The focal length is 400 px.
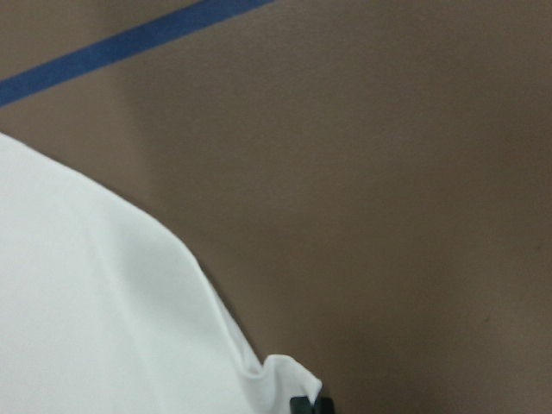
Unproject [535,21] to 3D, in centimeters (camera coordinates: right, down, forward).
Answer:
(9.7, -6.9, 14.9)

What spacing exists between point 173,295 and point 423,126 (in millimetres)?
125

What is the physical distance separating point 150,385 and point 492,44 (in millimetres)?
200

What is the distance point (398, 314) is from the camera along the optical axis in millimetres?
166

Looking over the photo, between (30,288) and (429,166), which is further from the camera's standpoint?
(30,288)

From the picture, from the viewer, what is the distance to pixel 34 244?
0.582 ft

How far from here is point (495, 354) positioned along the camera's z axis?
16.4 cm

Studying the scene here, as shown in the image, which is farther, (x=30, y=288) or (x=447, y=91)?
(x=30, y=288)

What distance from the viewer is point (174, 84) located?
165mm

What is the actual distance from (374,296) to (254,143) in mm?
81

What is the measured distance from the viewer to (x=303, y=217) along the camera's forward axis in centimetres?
16.6

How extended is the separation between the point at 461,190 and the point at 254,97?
0.297 ft

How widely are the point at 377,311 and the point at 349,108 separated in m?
0.085

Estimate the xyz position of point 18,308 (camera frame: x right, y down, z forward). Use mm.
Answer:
(-118, 47, 182)

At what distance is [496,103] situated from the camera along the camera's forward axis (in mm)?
153

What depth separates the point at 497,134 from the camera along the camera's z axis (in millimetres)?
154

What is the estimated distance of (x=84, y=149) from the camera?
172 millimetres

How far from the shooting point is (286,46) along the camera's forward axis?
15.8 cm

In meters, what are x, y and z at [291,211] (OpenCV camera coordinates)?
(0.006, 0.003, 0.166)

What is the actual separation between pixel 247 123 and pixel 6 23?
0.367ft
